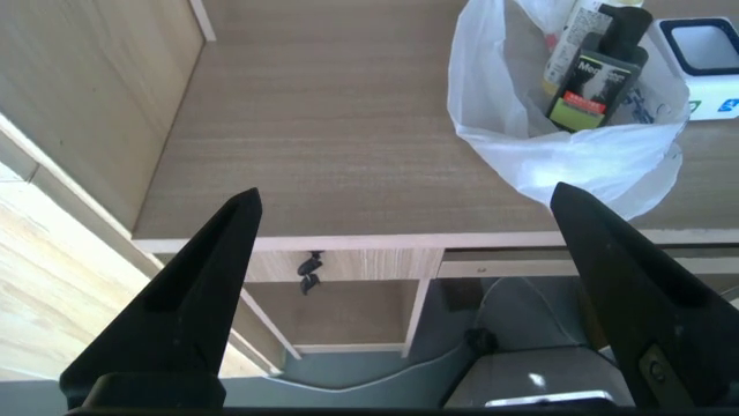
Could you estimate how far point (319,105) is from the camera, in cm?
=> 46.3
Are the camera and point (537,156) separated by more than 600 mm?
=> No
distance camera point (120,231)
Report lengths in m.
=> 0.361
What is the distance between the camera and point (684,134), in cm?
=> 43.5
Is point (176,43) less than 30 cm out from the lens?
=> No
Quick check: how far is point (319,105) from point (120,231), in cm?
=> 25.1
